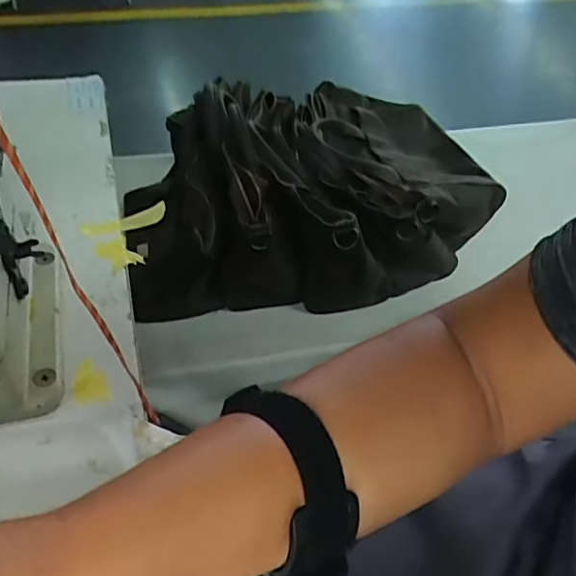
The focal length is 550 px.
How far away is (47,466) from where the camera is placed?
327mm

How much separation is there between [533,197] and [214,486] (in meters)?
1.119

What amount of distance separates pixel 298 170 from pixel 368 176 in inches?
3.44

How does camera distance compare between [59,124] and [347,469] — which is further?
[59,124]

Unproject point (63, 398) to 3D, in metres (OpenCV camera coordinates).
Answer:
(-0.159, 0.078, 0.393)

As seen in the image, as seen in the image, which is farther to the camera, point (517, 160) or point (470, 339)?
point (517, 160)

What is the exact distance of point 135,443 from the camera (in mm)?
363

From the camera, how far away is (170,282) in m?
0.682

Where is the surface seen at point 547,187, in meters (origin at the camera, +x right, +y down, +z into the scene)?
(0.533, -0.206, 1.137)

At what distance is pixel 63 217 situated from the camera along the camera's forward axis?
512 mm

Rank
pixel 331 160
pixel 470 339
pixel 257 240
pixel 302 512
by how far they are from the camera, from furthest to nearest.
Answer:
pixel 331 160, pixel 257 240, pixel 470 339, pixel 302 512

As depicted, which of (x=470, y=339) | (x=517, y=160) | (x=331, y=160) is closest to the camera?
(x=470, y=339)

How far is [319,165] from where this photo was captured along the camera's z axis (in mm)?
651

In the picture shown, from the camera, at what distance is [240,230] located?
58.7 centimetres

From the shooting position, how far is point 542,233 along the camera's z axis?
4.127 feet

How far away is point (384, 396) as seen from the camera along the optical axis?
0.874 feet

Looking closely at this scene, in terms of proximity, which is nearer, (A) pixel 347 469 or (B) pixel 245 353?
(A) pixel 347 469

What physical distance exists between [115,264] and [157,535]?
33.5cm

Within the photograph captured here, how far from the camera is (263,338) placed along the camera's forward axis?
0.706 metres

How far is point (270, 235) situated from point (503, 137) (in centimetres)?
61.7

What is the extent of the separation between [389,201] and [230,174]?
0.186 metres

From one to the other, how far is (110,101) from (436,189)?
244.0 centimetres

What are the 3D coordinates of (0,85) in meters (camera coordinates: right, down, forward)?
(-0.329, -0.232, 0.634)
